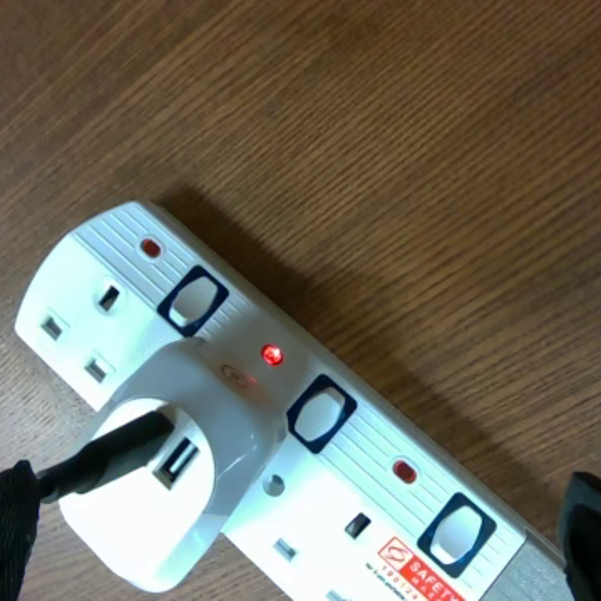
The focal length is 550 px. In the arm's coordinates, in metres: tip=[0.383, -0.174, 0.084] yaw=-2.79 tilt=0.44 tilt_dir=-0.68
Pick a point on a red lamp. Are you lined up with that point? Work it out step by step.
Red lamp: pixel (270, 354)
Where the gripper would land: (356, 398)
Offset right in the image ~ -0.027 m
Offset up in the image ~ 0.012 m
Image right, in the arm's axes = (cos(yaw), sin(yaw)) = (cos(-2.79), sin(-2.79)) = (-0.939, -0.344)
Image up, in the arm's axes = (-sin(yaw), cos(yaw)) = (0.344, -0.939)
Move = offset right * image right + offset up * image up = -0.027 * (-0.939, -0.344) + 0.012 * (0.344, -0.939) = (0.029, -0.002) m
Goal = tip + move = (0.383, -0.174) + (0.029, -0.002) = (0.412, -0.176) m
Distance to move = sqrt(0.029**2 + (-0.002)**2) = 0.029 m
Lined up (within 0.02 m)? 0.029 >= 0.02, so no
